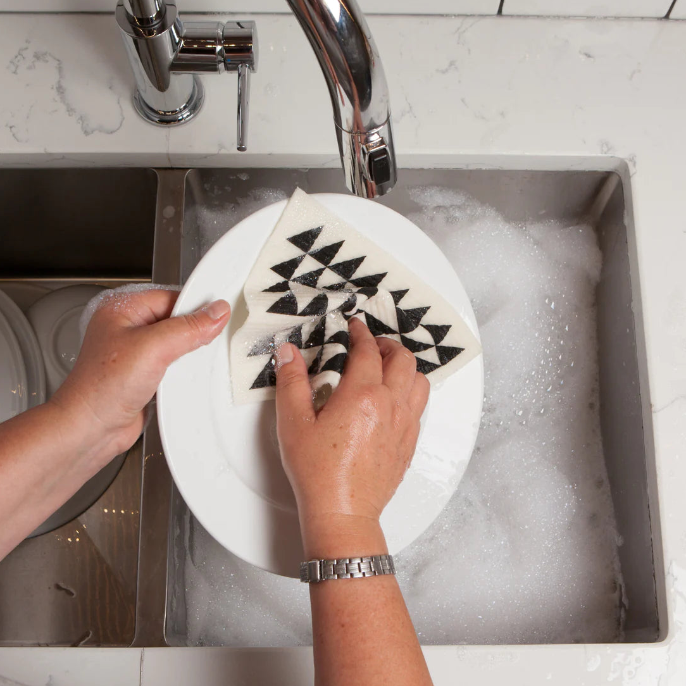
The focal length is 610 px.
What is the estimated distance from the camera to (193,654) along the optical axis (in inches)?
21.4

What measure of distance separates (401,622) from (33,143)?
61cm

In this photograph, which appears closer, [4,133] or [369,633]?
[369,633]

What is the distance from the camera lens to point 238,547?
20.9 inches

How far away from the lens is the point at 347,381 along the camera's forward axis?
1.61 feet

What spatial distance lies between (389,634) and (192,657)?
224mm

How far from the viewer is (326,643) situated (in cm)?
42

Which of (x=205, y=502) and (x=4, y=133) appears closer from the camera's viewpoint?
(x=205, y=502)

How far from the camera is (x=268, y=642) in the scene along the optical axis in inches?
25.7

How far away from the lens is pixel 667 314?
24.6 inches

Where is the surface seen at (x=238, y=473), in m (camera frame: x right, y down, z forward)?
(-0.09, 0.12, 0.55)

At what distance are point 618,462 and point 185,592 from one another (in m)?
0.50

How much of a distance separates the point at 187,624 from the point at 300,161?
0.52 meters

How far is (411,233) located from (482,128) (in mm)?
174

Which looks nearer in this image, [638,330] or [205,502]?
[205,502]

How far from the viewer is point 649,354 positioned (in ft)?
2.02

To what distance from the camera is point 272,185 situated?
72cm

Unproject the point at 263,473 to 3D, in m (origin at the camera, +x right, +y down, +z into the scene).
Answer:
(-0.07, 0.12, 0.55)

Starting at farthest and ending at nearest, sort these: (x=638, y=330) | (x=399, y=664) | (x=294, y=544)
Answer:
(x=638, y=330), (x=294, y=544), (x=399, y=664)

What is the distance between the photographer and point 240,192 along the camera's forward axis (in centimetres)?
73

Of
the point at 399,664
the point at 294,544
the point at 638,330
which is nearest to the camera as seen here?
the point at 399,664

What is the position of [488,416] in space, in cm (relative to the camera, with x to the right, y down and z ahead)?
(17, 9, 72)

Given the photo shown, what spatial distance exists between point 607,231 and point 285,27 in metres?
0.45
